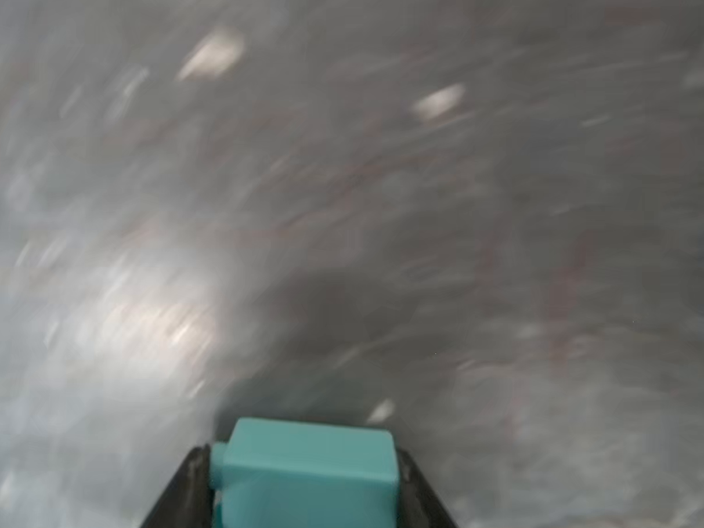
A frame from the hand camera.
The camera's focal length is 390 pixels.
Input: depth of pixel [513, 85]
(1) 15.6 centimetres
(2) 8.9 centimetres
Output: (2) 8.9 centimetres
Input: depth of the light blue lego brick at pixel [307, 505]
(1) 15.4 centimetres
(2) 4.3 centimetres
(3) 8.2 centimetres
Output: (3) 8.2 centimetres
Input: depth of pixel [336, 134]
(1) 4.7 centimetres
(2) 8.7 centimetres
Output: (2) 8.7 centimetres
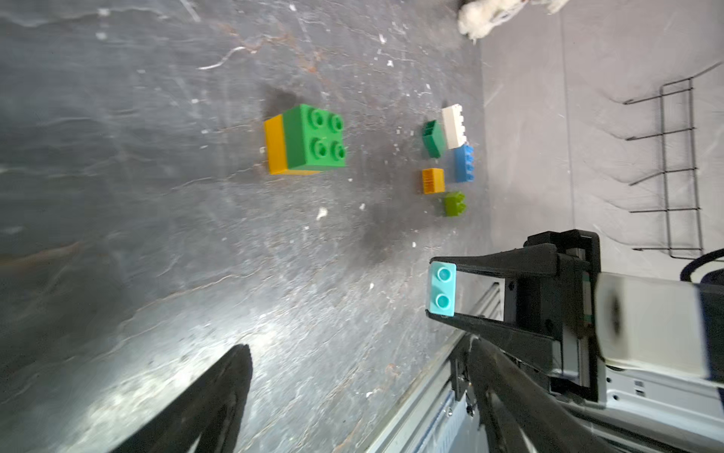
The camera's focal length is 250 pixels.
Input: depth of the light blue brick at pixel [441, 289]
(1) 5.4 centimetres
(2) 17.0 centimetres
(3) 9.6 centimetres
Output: (2) 17.0 centimetres
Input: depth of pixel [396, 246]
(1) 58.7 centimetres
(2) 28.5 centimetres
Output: (2) 28.5 centimetres
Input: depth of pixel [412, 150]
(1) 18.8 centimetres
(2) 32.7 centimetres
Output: (2) 32.7 centimetres
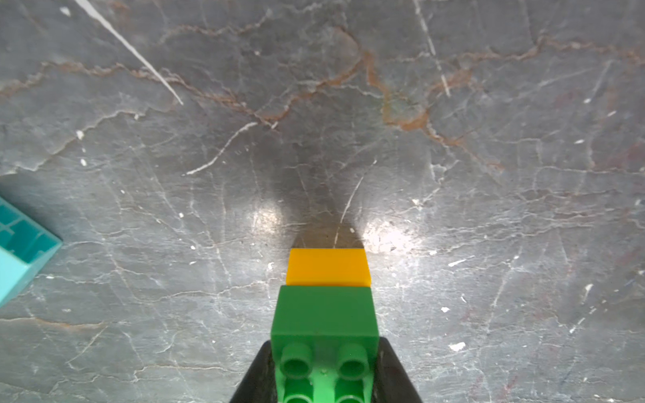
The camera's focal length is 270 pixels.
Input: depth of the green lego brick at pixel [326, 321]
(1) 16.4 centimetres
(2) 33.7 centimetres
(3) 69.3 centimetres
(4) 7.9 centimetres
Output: (4) 7.9 centimetres
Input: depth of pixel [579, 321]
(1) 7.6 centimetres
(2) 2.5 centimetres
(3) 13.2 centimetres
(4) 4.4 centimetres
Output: (3) 13.2 centimetres
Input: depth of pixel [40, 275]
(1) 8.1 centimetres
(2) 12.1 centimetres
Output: (2) 12.1 centimetres
